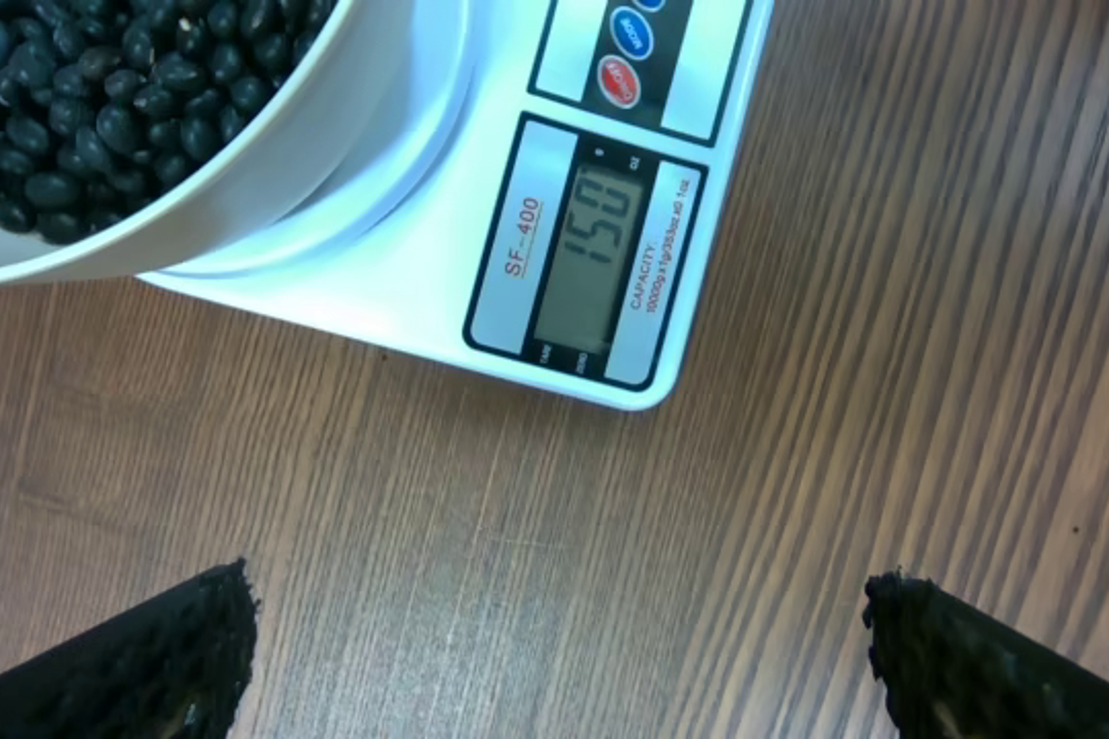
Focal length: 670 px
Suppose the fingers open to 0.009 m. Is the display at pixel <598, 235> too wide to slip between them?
yes
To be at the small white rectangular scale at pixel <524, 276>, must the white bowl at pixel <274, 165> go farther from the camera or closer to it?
farther
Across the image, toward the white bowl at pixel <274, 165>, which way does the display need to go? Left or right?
left
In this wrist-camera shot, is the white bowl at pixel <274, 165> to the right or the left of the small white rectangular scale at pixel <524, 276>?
left
